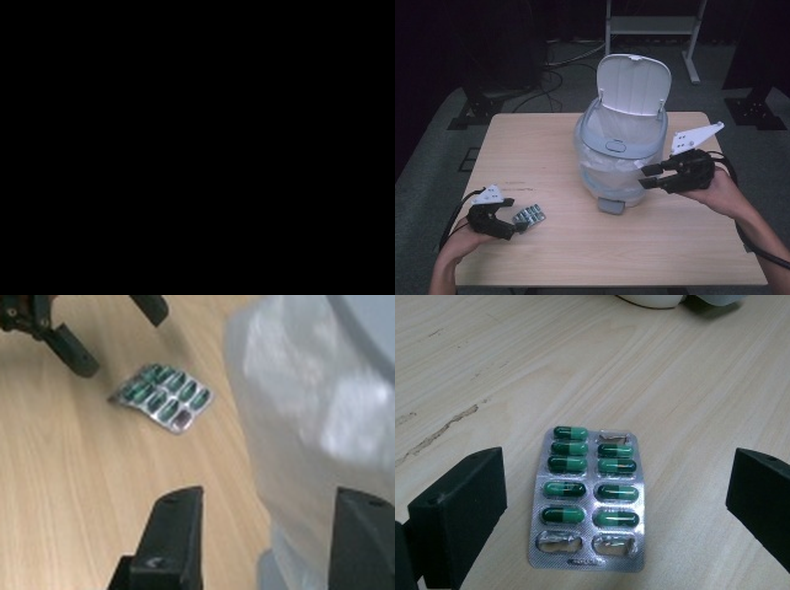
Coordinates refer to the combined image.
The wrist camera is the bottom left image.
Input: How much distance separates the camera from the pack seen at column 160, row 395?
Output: approximately 43.4cm
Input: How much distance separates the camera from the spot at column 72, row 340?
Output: approximately 37.3cm
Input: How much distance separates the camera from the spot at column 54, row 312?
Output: approximately 55.3cm
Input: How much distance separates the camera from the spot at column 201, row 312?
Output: approximately 53.0cm
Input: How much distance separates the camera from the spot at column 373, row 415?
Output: approximately 9.6cm
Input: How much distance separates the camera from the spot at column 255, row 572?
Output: approximately 32.9cm
